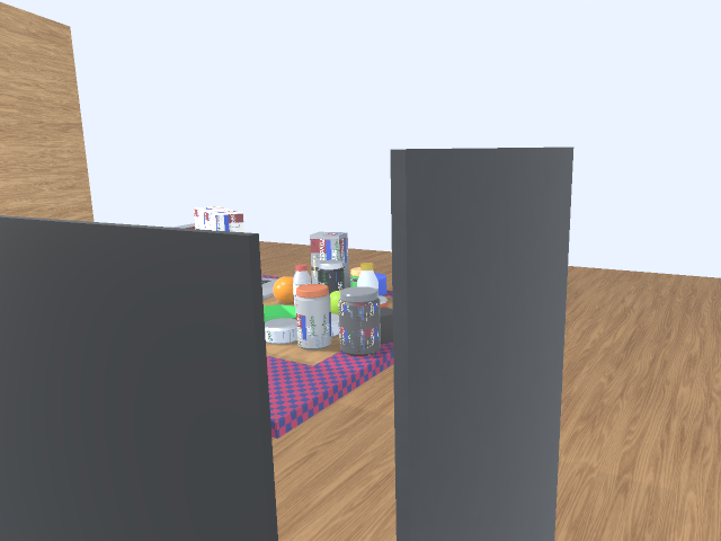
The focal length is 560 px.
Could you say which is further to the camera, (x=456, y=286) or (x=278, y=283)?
(x=278, y=283)

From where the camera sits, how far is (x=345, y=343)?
3.637 ft

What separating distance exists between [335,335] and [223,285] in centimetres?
47.4

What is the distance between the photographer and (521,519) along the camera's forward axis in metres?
1.195

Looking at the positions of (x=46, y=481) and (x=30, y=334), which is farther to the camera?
(x=46, y=481)

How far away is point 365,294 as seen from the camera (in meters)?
1.084

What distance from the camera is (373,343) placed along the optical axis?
3.625 feet

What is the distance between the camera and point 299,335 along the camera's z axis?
1.153 meters

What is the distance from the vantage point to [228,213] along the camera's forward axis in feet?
3.845

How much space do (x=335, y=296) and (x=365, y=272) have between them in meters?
0.124

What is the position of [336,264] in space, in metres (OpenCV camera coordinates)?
(-0.063, -0.016, 1.470)

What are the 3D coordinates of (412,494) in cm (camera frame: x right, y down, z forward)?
(6.8, 29.1, 72.9)

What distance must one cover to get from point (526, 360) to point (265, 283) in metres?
0.872

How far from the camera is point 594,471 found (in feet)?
6.439

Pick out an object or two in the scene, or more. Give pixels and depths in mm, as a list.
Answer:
- can (281, 331): 1180 mm
- jar (313, 317): 1129 mm

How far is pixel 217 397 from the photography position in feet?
2.757

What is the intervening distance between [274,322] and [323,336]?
5.54 inches

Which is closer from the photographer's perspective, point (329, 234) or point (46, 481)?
point (46, 481)
